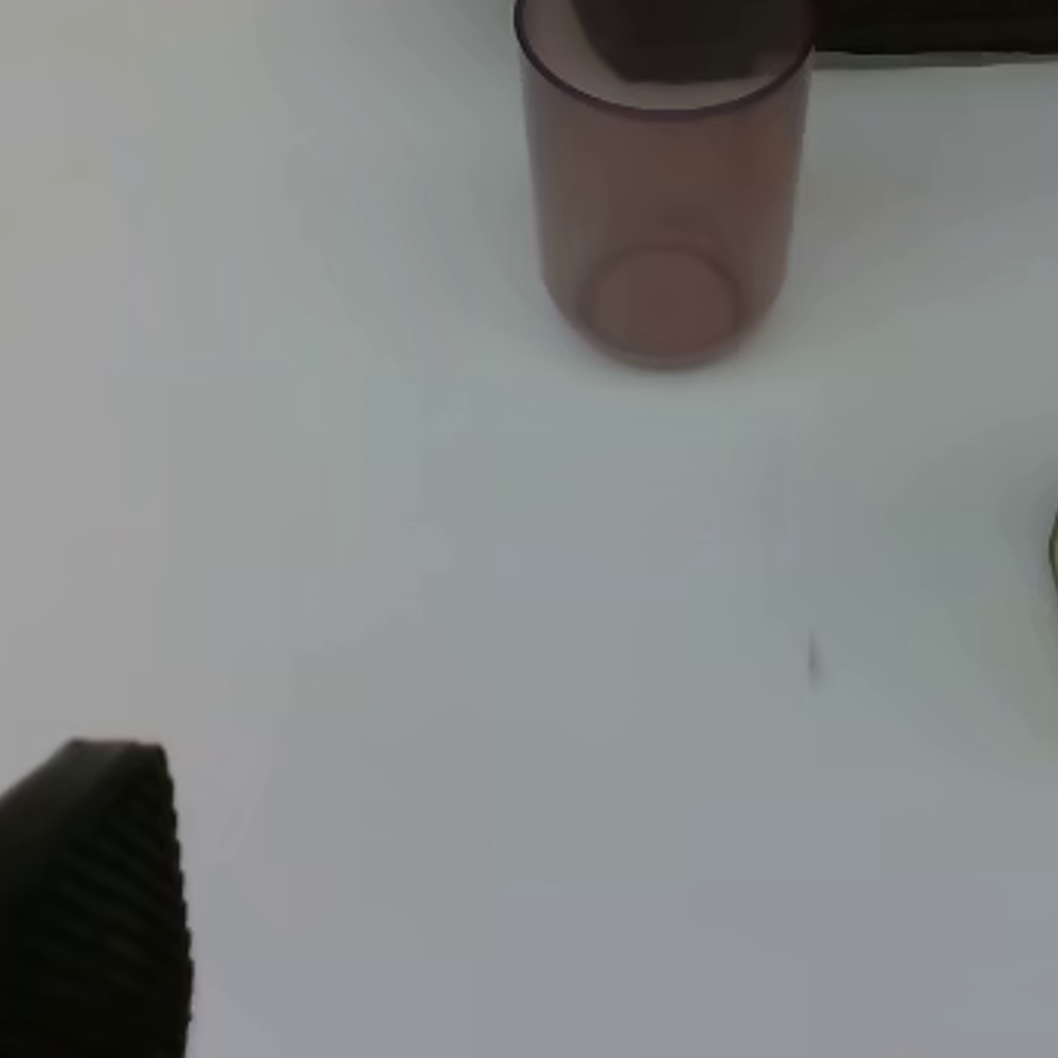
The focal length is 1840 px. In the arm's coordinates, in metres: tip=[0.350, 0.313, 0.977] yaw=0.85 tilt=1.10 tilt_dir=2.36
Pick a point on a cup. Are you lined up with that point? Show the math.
Cup: pixel (664, 144)
Spot straight below the gripper: below the image
Gap right in the image ≈ 0.007 m
Gap up in the image ≈ 0.235 m
Image right, in the arm's axes = (cos(yaw), sin(yaw)) = (cos(0.85), sin(0.85)) = (0.660, 0.751)
Image up, in the arm's axes = (-sin(yaw), cos(yaw)) = (-0.751, 0.660)
Move = gap right × image right + gap up × image up = 0.007 × (0.660, 0.751) + 0.235 × (-0.751, 0.660) = (-0.172, 0.160) m
Target = tip + move = (0.350, 0.313) + (-0.172, 0.160) = (0.178, 0.473) m
Distance to move = √((-0.172)² + 0.160²) = 0.235 m
Lined up (within 0.02 m)? 0.235 ≥ 0.02, so no
